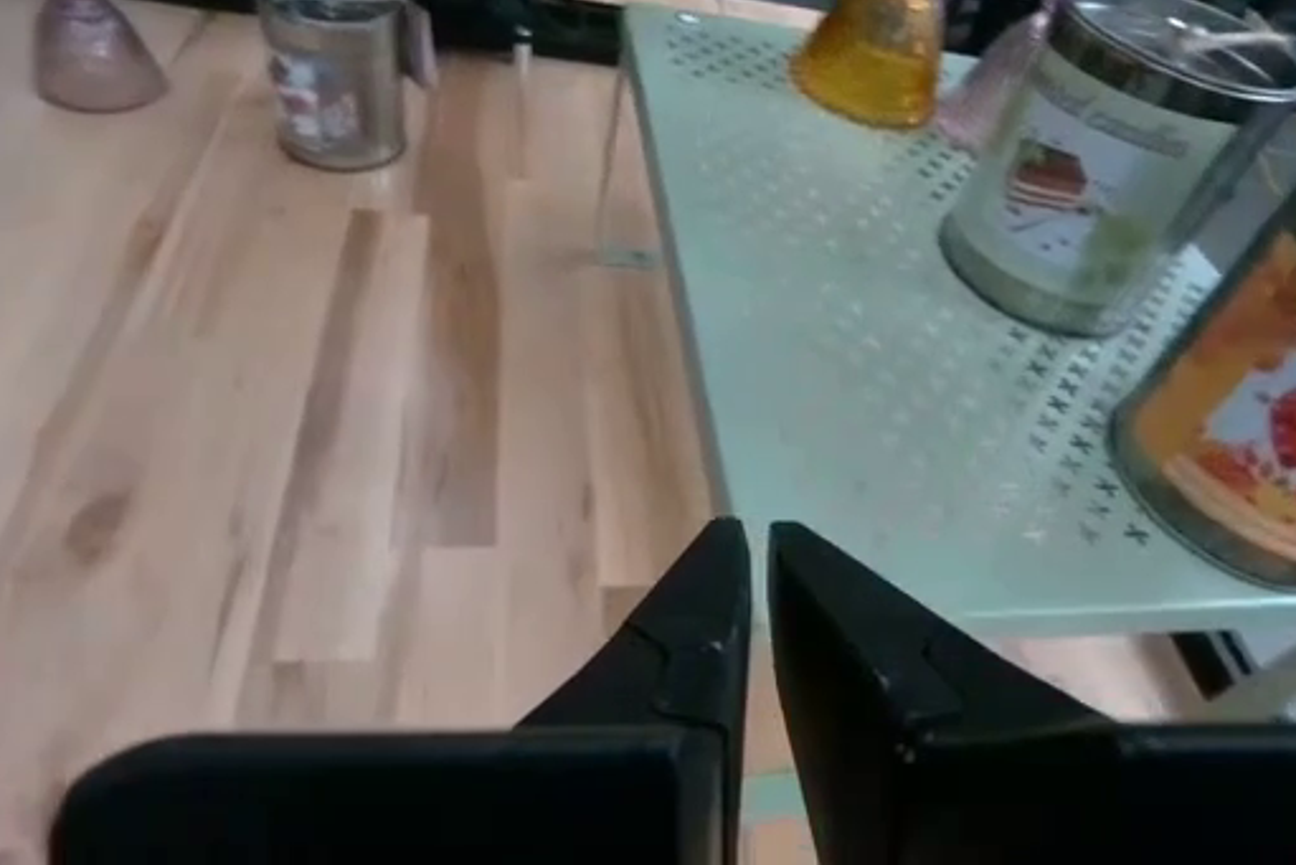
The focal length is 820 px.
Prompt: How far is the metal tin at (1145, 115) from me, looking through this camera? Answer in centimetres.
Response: About 22.6 centimetres.

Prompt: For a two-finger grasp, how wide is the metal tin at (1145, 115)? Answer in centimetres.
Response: About 6.5 centimetres.

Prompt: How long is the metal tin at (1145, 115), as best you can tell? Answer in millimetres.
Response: About 112 millimetres.

